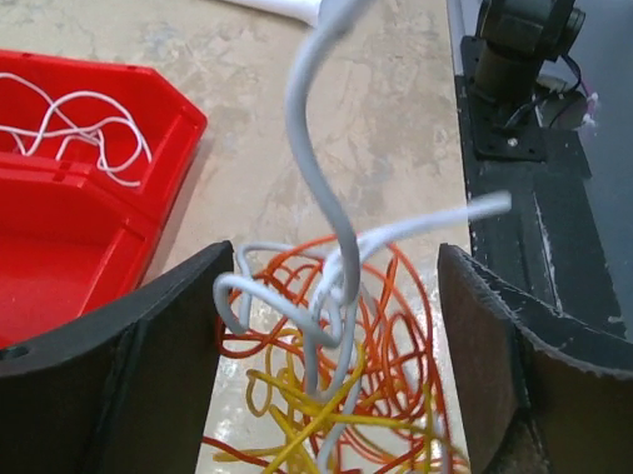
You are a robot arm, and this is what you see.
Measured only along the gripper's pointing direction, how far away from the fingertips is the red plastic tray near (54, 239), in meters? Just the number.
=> 0.136
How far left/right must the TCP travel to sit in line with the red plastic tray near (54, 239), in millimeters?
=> left 229
